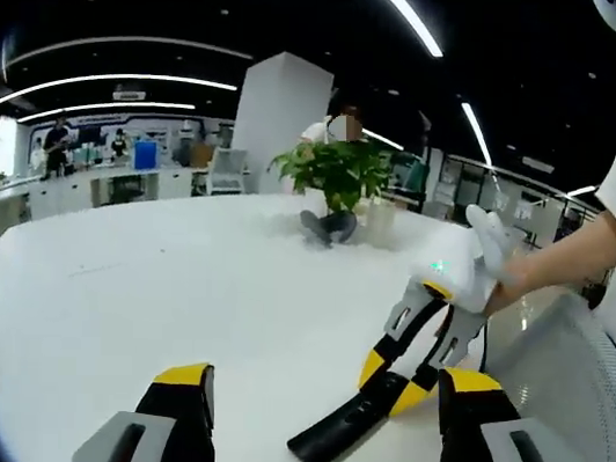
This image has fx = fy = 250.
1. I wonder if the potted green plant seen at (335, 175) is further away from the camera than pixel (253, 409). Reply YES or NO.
YES.
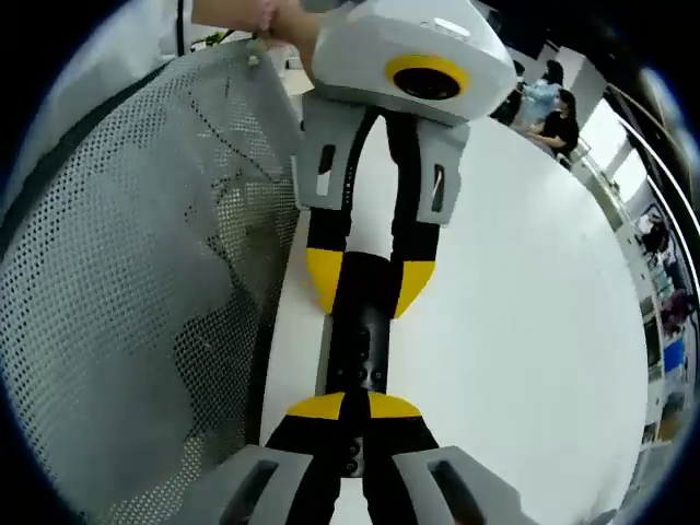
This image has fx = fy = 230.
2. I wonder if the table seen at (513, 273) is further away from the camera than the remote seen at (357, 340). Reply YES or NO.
YES.
